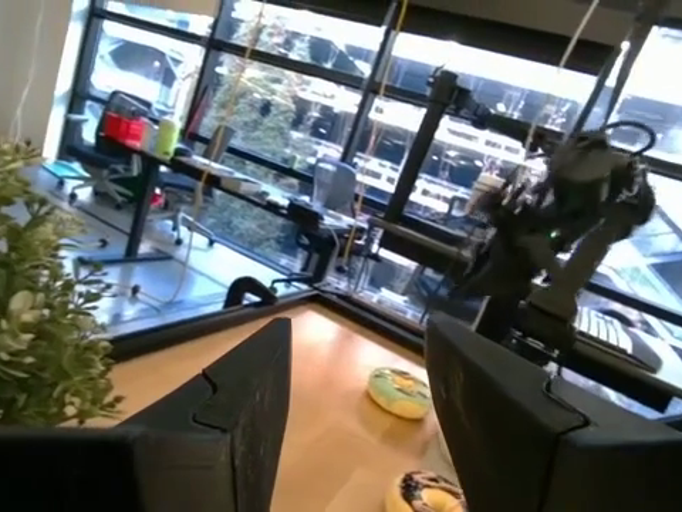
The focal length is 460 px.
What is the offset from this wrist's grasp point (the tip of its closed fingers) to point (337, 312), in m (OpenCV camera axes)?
(-0.010, 0.081, 0.724)

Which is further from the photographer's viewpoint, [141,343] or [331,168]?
[331,168]

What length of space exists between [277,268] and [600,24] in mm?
2841

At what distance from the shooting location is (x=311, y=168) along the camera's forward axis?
3.812m

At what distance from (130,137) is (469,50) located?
248.0 cm

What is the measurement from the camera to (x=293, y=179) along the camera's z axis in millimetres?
3885

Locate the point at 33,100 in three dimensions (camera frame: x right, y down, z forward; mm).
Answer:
(-3059, -1549, 4343)

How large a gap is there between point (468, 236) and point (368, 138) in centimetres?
260.0

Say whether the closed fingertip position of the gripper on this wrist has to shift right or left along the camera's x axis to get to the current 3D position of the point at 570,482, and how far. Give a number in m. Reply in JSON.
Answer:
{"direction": "right", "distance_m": 0.027}

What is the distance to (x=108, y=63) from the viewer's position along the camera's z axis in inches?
179.07

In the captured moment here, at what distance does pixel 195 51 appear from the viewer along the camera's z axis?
4.173 metres

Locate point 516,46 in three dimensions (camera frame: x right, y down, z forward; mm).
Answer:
(1227, -1475, 3328)

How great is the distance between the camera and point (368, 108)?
3647 millimetres

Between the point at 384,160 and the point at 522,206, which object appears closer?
the point at 522,206

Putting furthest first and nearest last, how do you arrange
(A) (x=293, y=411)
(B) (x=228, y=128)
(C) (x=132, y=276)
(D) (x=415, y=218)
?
(B) (x=228, y=128)
(C) (x=132, y=276)
(D) (x=415, y=218)
(A) (x=293, y=411)

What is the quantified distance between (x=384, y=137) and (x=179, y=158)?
171.8 cm

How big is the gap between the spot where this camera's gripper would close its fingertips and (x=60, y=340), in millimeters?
110

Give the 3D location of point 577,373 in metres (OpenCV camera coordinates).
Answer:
(0.480, 0.240, 0.968)

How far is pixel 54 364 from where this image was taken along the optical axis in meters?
0.150

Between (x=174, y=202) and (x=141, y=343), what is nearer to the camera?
(x=141, y=343)

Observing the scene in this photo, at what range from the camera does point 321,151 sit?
377.1 cm

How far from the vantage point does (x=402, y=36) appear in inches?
142.30

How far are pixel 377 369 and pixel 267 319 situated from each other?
0.631ft

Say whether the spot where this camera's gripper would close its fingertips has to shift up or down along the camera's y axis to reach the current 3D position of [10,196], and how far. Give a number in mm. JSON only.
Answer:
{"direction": "up", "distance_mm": 42}

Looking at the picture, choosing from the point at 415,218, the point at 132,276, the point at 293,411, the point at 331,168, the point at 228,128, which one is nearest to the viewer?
the point at 293,411

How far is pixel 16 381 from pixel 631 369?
3.457 feet

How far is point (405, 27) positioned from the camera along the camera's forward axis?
359.0 centimetres
